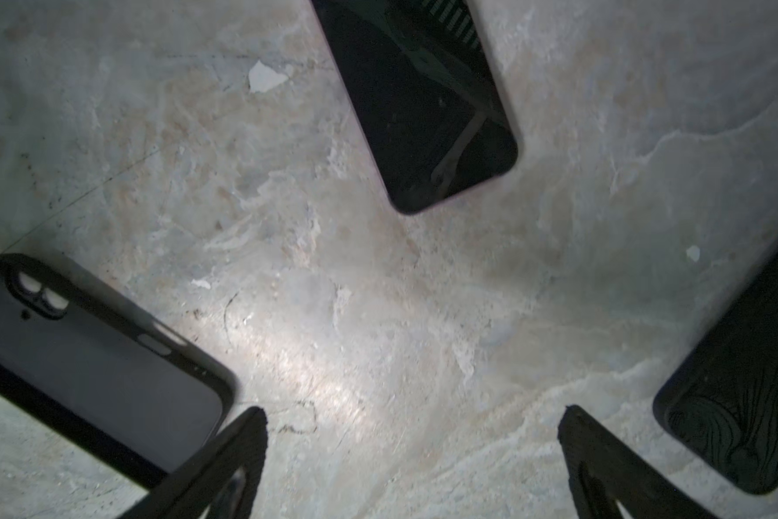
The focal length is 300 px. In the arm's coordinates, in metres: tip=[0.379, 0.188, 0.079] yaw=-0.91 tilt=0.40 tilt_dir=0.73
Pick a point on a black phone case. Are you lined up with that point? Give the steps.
Black phone case: pixel (104, 376)
Where the gripper would land: (410, 341)
Offset right in the image ≈ -0.181 m
Offset up in the image ≈ -0.021 m
Image right, in the arm's axes = (cos(yaw), sin(yaw)) = (cos(-0.91), sin(-0.91)) = (0.614, -0.790)
Image up, in the arm's axes = (-sin(yaw), cos(yaw)) = (0.790, 0.614)
Move = offset right × image right + offset up × image up = -0.181 × (0.614, -0.790) + (-0.021) × (0.790, 0.614) = (-0.128, 0.130) m
Target = tip + move = (0.379, 0.188) + (-0.128, 0.130) = (0.251, 0.318) m
Length of the move = √((-0.128)² + 0.130²) = 0.182 m
Lined up (within 0.02 m)? 0.182 ≥ 0.02, so no
